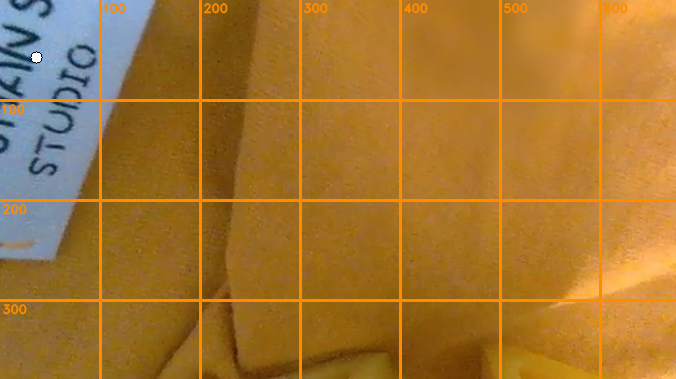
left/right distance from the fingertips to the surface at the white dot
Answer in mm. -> Best guess: 44 millimetres left.
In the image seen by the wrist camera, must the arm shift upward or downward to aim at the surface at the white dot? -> Direction: up.
